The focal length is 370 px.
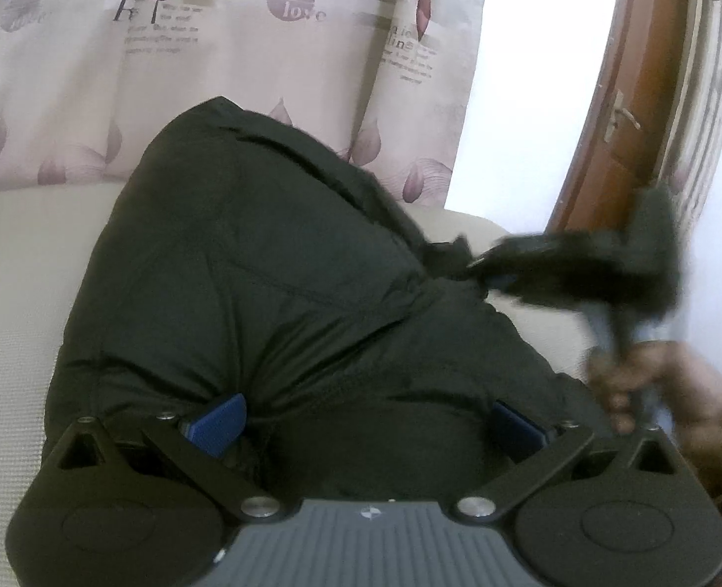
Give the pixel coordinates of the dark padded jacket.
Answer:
(275, 289)

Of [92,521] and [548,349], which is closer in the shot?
[92,521]

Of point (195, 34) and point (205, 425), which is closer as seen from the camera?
point (205, 425)

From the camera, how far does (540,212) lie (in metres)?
0.980

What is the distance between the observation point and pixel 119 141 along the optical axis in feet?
1.506

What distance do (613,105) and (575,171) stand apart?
0.280 metres

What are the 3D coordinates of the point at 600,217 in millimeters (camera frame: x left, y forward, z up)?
(-841, 1102, 283)

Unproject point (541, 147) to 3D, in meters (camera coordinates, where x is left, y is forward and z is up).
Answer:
(-0.473, 0.852, 0.394)

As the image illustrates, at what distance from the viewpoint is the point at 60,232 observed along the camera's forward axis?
33.4 cm

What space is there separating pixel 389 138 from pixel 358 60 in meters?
0.156

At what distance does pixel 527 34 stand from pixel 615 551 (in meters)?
0.960

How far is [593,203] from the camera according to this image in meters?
1.048

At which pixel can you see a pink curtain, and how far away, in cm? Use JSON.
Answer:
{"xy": [127, 71], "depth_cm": 39.6}

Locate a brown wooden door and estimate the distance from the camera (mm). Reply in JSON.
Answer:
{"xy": [617, 145], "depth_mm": 952}

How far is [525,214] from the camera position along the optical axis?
3.130 ft

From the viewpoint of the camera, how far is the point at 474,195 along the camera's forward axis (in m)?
0.829

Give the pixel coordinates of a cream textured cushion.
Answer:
(13, 289)

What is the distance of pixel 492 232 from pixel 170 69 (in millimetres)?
689

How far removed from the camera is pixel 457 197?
0.810m

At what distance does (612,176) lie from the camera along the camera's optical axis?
3.327 ft
